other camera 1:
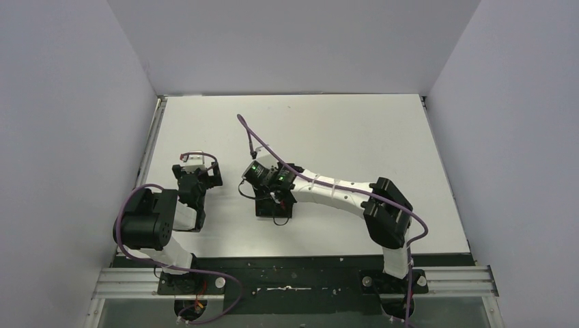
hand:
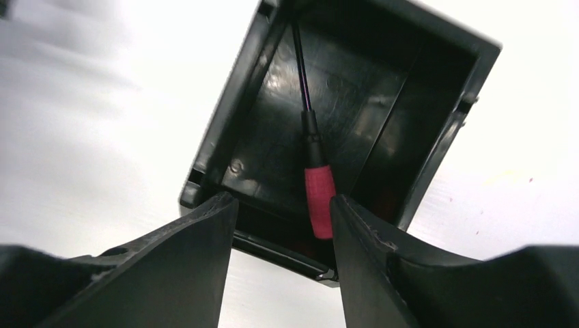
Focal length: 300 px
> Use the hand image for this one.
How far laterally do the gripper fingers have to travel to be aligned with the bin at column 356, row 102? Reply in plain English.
Probably 52 mm to the right.
